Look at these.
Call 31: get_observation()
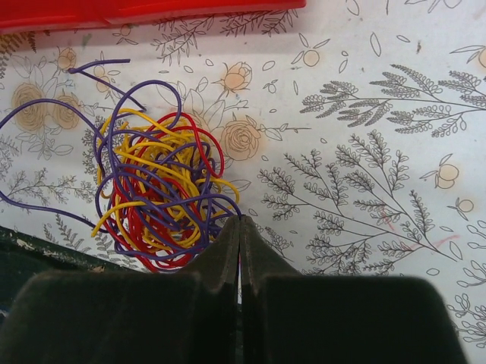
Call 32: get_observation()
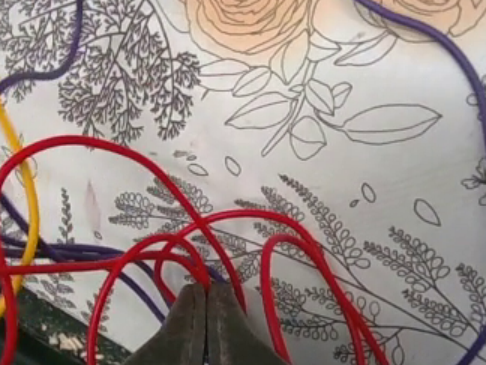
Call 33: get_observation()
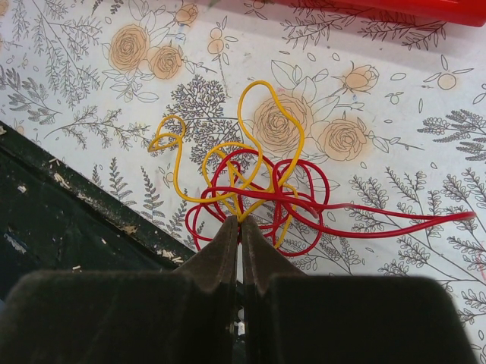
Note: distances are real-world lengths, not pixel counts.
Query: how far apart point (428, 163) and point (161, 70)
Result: 19.7 centimetres.
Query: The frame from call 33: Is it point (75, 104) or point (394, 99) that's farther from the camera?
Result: Point (75, 104).
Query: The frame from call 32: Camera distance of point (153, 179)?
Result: 15.9 centimetres.
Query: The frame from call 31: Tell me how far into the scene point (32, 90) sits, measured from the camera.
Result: 24.2 centimetres.
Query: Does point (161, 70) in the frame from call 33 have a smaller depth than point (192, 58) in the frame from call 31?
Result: No.
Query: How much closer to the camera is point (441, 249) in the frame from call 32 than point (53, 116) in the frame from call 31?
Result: 11.4 centimetres.
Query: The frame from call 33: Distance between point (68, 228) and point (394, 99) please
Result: 27.3 centimetres.
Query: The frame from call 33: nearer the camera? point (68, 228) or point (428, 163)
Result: Point (428, 163).
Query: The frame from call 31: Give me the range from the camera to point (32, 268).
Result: 28.2 centimetres.
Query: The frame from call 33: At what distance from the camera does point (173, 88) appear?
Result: 22.8 centimetres.
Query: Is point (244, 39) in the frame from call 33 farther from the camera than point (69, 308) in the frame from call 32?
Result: Yes.
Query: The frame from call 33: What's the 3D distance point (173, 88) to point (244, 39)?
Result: 6.4 centimetres.
